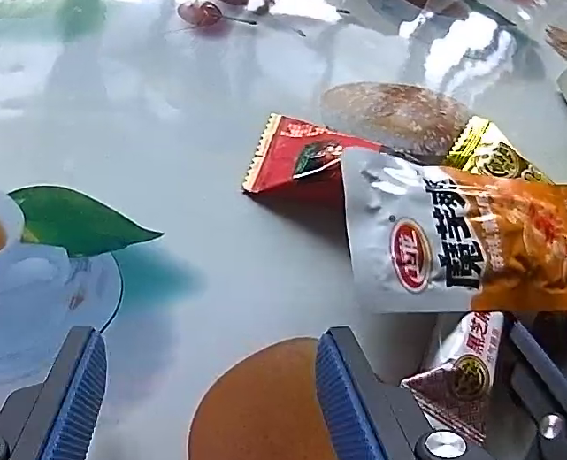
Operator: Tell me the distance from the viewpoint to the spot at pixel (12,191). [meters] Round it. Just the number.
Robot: 0.15
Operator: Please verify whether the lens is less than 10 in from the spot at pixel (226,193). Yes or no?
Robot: Yes
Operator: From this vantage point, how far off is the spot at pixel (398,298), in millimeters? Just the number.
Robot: 148
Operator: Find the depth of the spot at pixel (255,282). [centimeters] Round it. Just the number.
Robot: 16
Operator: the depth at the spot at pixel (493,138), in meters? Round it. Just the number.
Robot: 0.21
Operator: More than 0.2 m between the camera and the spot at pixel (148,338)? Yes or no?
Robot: No
